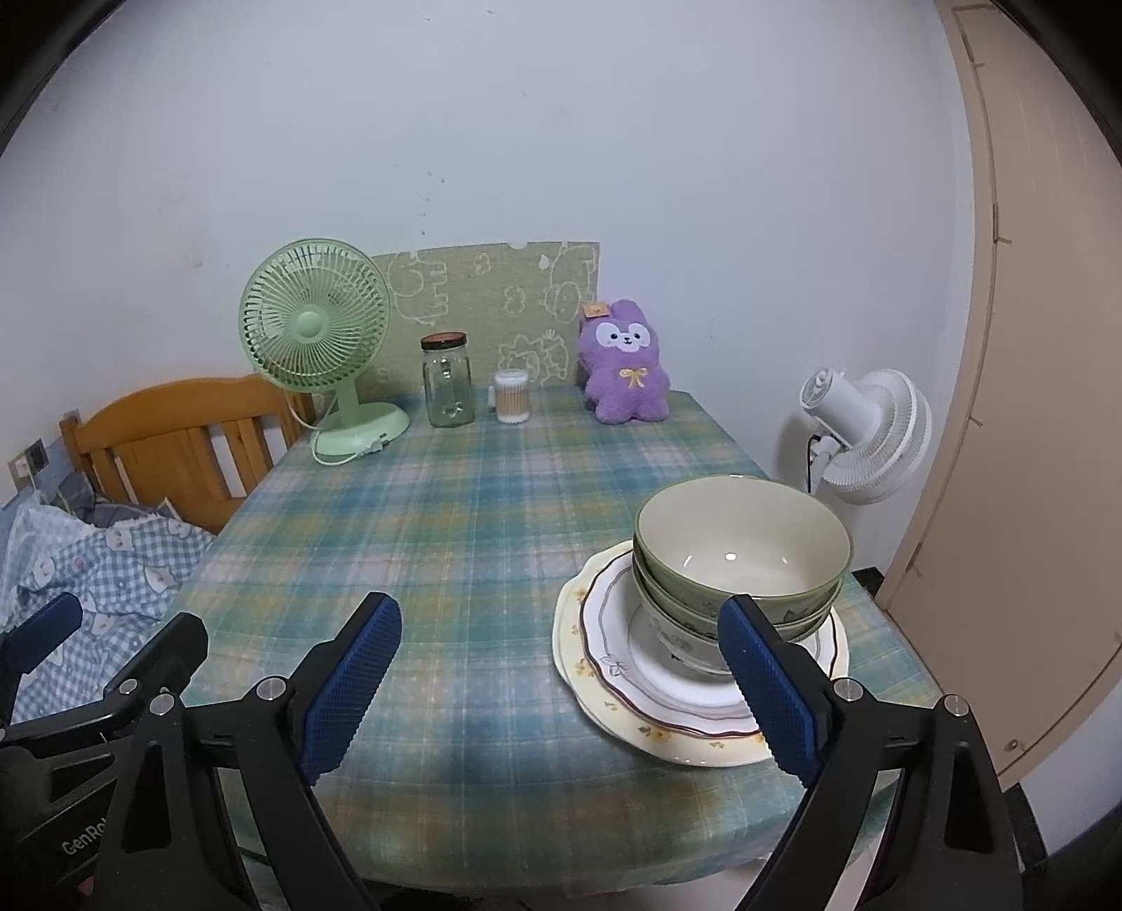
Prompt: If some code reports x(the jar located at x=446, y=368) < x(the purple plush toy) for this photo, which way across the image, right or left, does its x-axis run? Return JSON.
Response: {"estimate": "right"}

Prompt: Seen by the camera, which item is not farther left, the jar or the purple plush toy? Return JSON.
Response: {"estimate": "the purple plush toy"}

